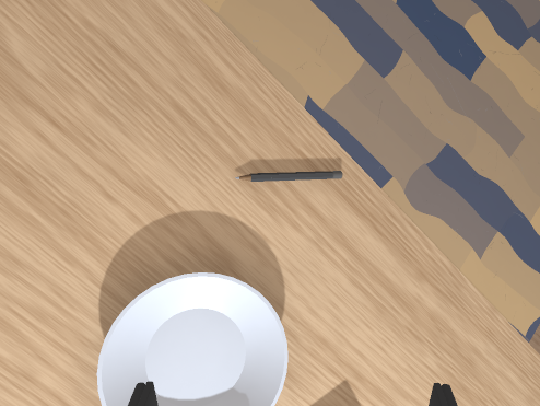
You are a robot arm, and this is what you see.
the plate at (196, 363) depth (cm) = 34.5
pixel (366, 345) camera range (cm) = 38.5
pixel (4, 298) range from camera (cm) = 32.1
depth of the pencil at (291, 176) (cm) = 36.8
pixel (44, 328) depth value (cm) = 32.5
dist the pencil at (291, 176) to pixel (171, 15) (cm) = 16.8
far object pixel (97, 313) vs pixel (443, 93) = pixel (443, 93)
